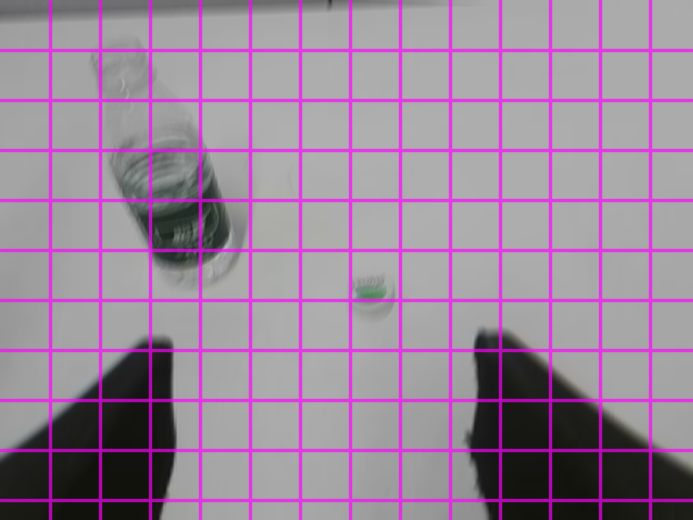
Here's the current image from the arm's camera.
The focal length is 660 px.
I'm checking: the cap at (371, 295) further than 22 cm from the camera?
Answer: Yes.
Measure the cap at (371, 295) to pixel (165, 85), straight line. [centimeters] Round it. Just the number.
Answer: 34
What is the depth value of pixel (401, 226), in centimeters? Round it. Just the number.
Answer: 49
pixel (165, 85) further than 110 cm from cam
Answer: No.
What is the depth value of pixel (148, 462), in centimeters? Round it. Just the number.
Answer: 10
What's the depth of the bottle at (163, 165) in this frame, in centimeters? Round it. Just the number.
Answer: 39
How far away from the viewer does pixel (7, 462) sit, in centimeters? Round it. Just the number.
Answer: 8
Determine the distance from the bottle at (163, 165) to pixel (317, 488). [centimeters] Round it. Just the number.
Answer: 20
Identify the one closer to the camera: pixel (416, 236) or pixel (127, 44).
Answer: pixel (127, 44)
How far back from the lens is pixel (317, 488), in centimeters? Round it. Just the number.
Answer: 36
